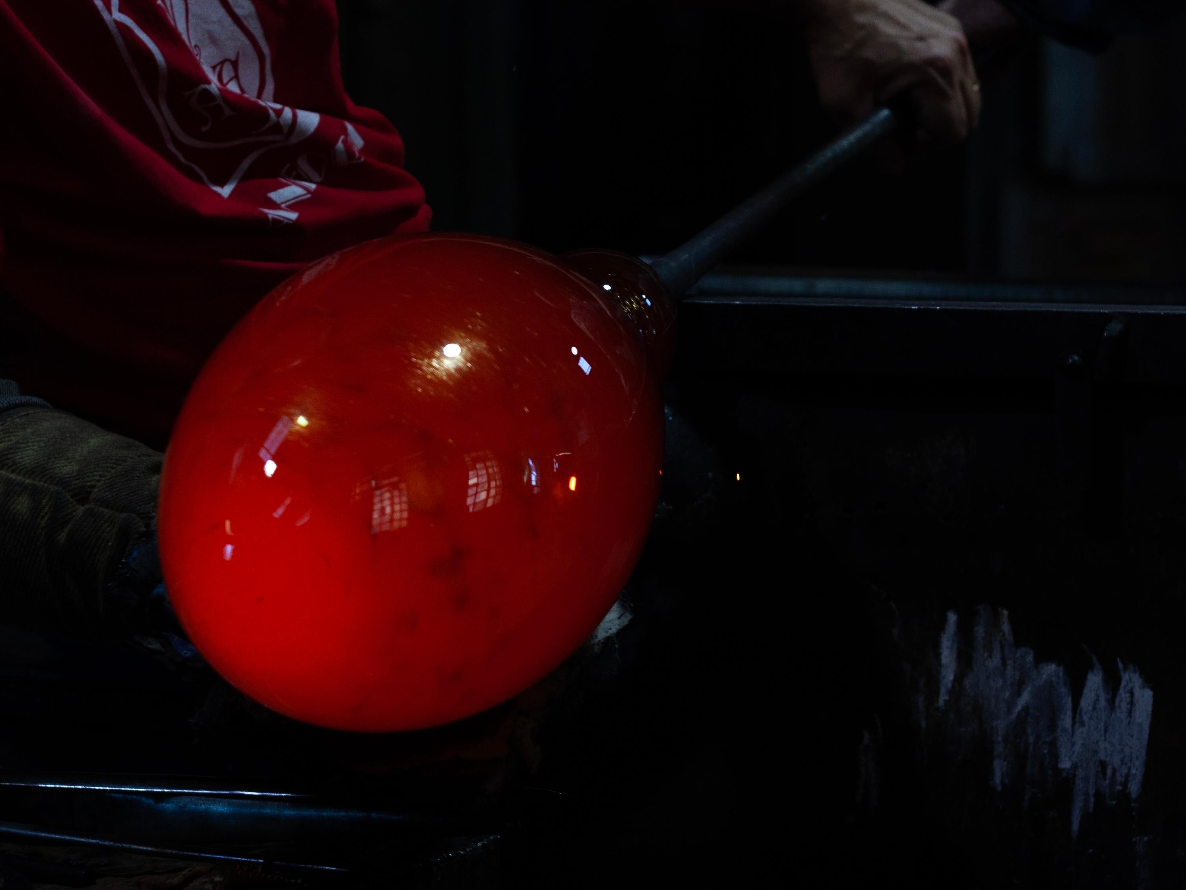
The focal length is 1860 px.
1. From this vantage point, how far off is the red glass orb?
948mm
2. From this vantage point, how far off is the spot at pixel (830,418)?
1367mm
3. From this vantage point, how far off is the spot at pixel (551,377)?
999mm
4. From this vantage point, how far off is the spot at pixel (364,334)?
986mm
